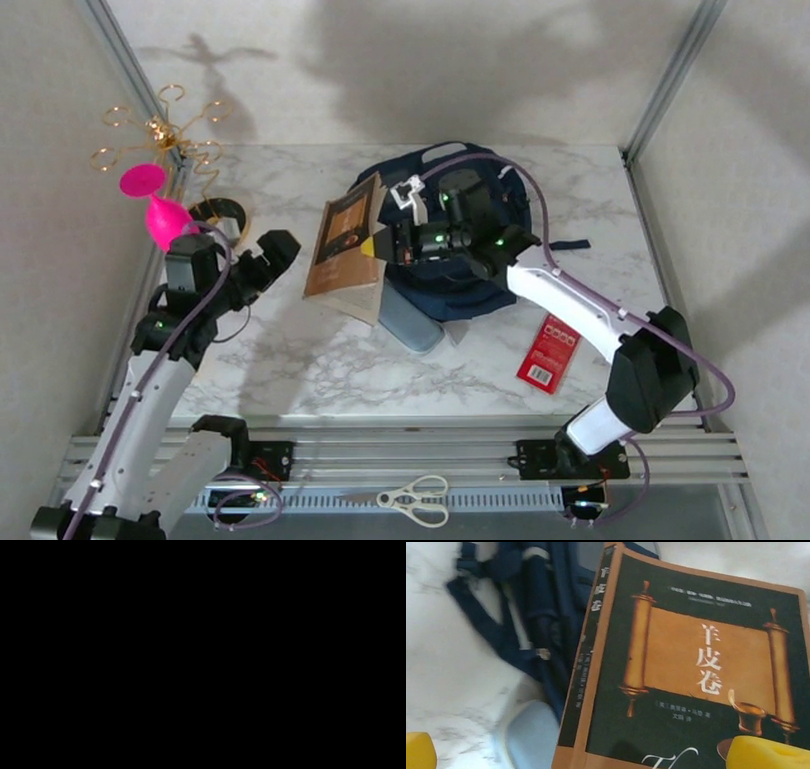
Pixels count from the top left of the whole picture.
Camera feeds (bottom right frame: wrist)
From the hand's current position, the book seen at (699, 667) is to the right.
